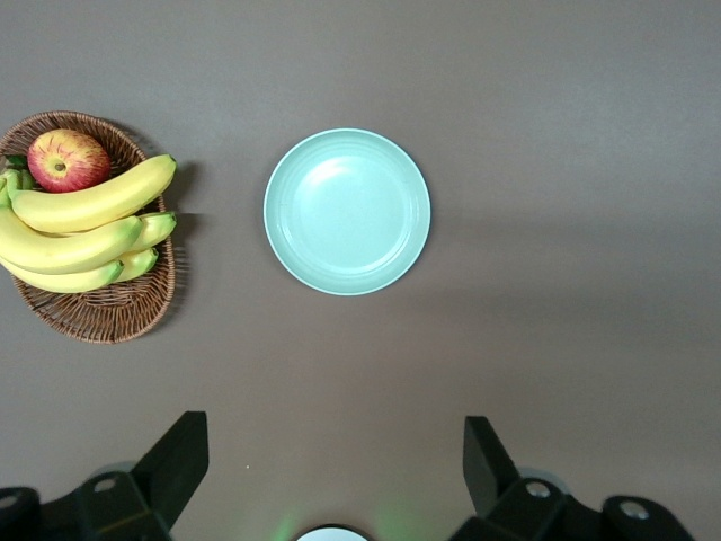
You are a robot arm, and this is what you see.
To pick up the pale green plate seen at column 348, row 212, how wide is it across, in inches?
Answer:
7.8 in
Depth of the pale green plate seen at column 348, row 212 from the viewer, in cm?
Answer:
Around 54.1 cm.
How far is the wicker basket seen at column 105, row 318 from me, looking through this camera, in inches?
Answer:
Depth: 22.2 in.
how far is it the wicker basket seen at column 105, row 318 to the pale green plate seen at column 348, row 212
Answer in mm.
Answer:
Around 345 mm.
